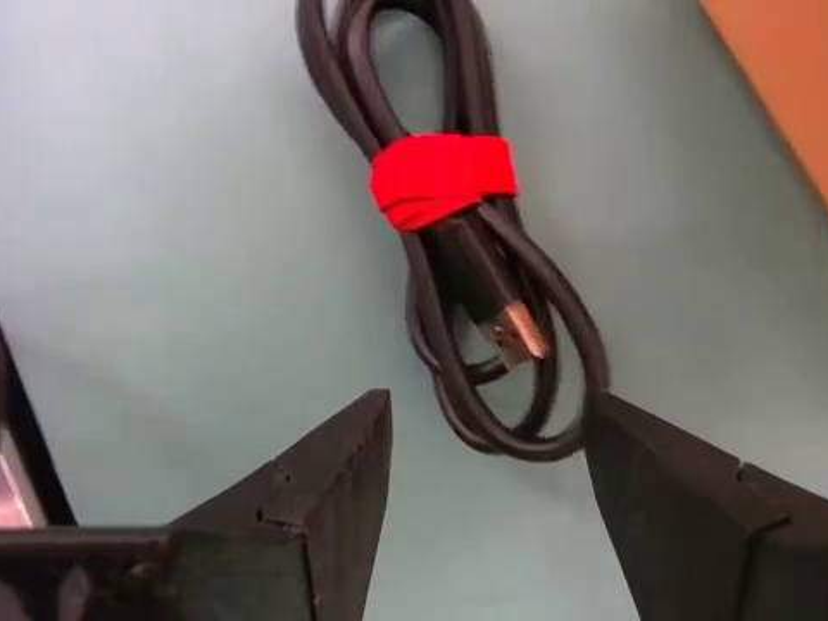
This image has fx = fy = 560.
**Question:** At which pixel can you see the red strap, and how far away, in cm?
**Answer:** column 442, row 181, 12 cm

